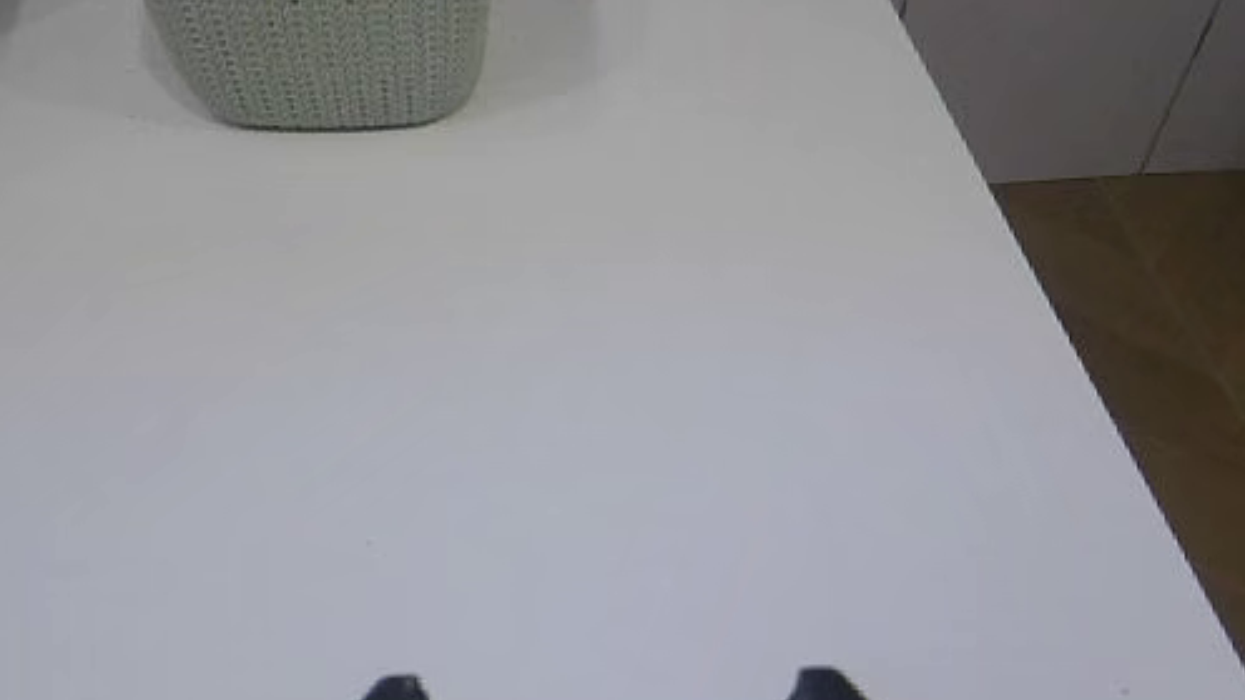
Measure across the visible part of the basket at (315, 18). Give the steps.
Physical size ≈ 14.0 cm
Opposite edges: (146, 13), (488, 13)
Size in the image = 488 - 146 = 342 px
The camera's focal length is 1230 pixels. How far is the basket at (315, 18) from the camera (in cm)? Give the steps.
Depth = focal length × physical size / size in the image = 1230 × 14.0 / 342 = 50.4 cm
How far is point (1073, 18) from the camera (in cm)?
156.6
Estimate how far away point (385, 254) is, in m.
0.500
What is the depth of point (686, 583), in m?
0.401
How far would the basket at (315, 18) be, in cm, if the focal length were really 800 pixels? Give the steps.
Depth = focal length × physical size / size in the image = 800 × 14.0 / 342 = 32.7 cm
